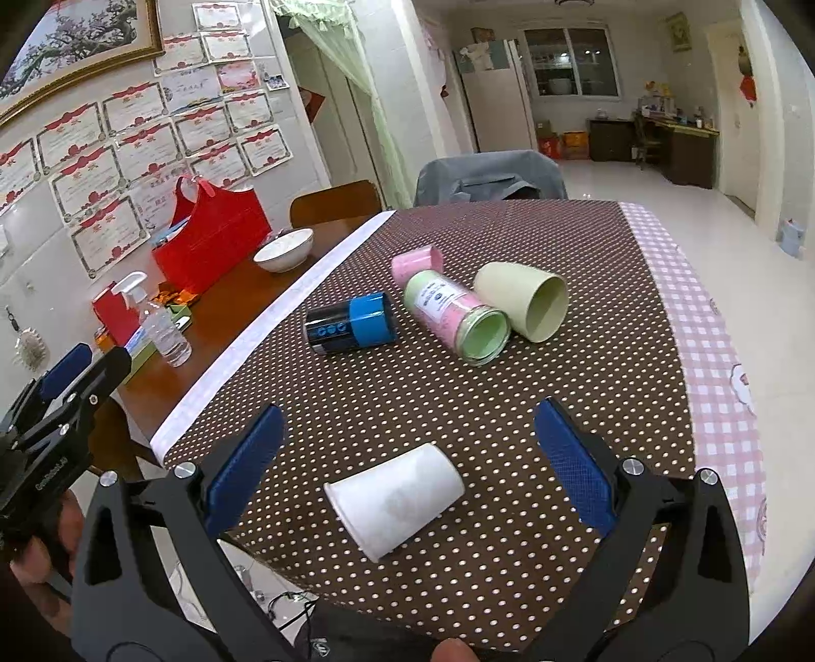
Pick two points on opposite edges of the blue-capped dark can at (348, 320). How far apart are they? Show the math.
Physical size ≈ 6.0 cm
Edge pixels: (344, 302), (354, 348)
Apparent size = √((354 − 344)² + (348 − 302)²) = 47 px
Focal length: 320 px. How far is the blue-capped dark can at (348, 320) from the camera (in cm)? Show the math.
Distance from the camera = focal length × physical size ÷ apparent size = 320 × 6.0 ÷ 47 = 40.9 cm
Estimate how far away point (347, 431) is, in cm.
31.0
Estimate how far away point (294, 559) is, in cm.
19.8
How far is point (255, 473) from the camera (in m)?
0.086
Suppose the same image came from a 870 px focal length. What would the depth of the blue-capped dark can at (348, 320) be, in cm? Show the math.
Distance from the camera = focal length × physical size ÷ apparent size = 870 × 6.0 ÷ 47 = 111.1 cm
